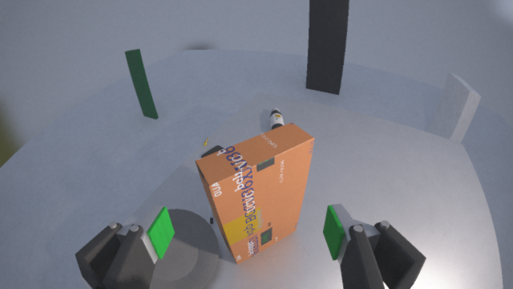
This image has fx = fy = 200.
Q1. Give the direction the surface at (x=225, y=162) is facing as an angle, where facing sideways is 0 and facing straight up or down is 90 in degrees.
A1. 90 degrees

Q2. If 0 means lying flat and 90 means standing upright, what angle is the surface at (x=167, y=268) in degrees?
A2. 0 degrees

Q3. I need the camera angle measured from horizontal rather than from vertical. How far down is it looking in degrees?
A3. 38 degrees

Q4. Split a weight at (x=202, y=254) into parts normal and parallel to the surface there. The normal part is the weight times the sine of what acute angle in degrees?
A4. 70 degrees

